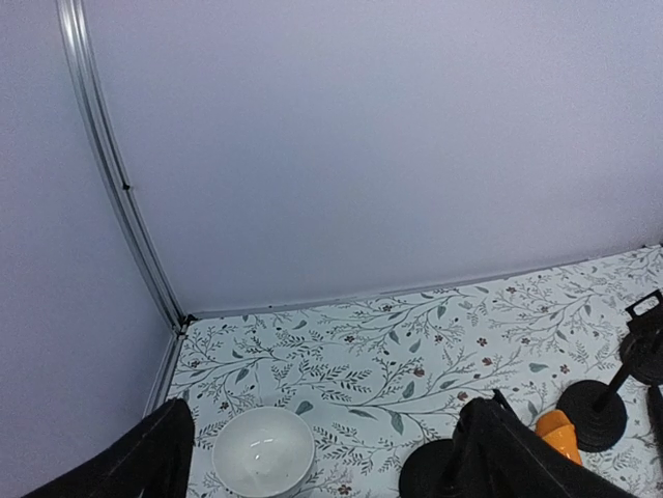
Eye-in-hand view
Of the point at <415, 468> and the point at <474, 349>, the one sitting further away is the point at <474, 349>.
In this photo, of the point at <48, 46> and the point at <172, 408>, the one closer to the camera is the point at <172, 408>.
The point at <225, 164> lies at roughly 20.3 in from the camera.
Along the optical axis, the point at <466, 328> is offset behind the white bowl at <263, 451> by 6.3 in.
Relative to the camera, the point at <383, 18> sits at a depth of 16.3 in.
